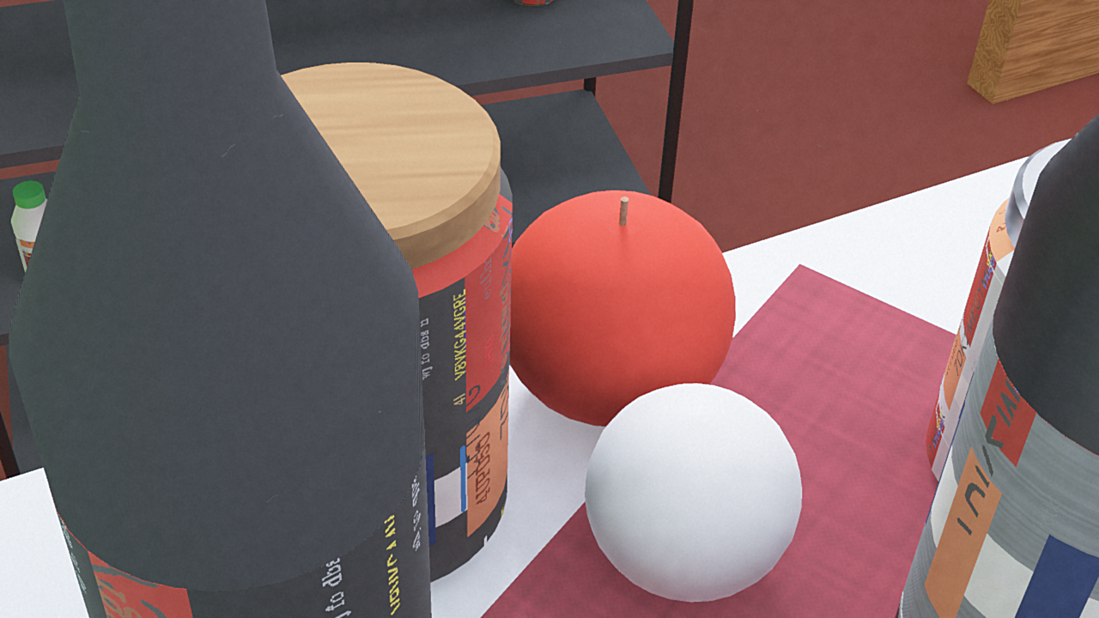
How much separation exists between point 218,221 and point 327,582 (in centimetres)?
8.2

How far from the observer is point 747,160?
2.19 metres

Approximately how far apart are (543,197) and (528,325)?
1.26m

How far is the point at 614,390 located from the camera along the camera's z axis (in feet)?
1.54

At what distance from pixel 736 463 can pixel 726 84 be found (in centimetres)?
196.0

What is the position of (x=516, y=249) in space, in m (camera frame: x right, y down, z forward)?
(-0.011, -0.020, 0.490)

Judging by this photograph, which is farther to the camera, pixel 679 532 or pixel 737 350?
pixel 737 350

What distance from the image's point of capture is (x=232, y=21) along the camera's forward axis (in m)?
0.23

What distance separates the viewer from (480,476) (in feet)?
1.45

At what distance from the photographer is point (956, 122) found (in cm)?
227.2

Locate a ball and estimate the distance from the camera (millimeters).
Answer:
(693, 493), 417 millimeters

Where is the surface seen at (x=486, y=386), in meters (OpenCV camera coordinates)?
(-0.018, 0.022, 0.418)

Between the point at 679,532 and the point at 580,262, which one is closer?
the point at 679,532

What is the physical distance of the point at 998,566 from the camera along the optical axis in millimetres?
346

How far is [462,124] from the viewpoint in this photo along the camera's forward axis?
1.293 feet

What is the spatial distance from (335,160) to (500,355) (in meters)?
0.16

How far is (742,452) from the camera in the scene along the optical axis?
42.2 centimetres

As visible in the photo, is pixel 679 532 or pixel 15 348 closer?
pixel 15 348
